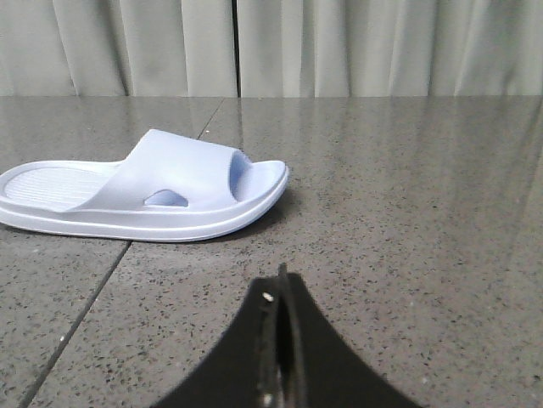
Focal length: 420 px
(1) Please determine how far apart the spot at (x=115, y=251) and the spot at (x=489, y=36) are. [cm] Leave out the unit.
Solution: 65.5
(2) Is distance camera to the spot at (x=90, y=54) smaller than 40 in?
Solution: yep
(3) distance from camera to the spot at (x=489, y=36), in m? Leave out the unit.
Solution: 0.665
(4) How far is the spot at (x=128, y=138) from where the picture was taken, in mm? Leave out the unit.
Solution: 527
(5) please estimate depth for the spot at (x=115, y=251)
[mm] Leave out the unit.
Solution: 294
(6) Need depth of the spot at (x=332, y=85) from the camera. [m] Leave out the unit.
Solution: 0.703
